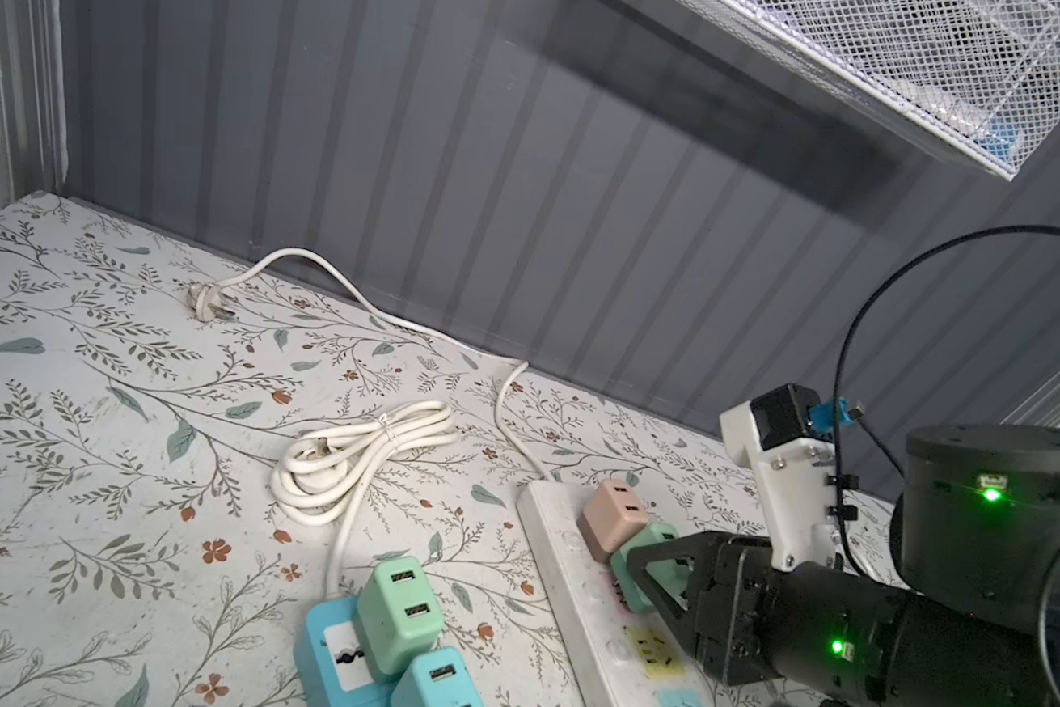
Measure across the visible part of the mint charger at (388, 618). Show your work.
Physical span ≈ 4.4 cm
Edge pixels: (358, 633), (434, 597)
Apparent span = √((434 − 358)² + (633 − 597)²) = 84 px
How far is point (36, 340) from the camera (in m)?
0.389
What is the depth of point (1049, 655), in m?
0.193
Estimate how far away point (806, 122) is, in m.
0.539
